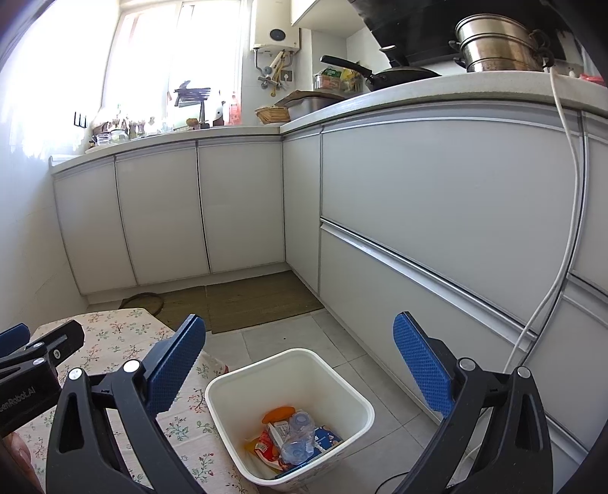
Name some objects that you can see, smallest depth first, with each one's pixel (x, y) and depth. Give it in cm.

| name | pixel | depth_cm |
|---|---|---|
| clear plastic bottle | [298, 447] | 34.3 |
| blue snack package | [325, 439] | 36.4 |
| red plastic wrapper | [265, 446] | 38.3 |
| white trash bin | [237, 401] | 38.3 |
| orange object | [281, 413] | 44.2 |
| black frying pan | [393, 76] | 54.2 |
| wicker basket | [268, 114] | 101.6 |
| brown floor mat | [238, 304] | 102.0 |
| pink plastic bottle | [235, 116] | 137.6 |

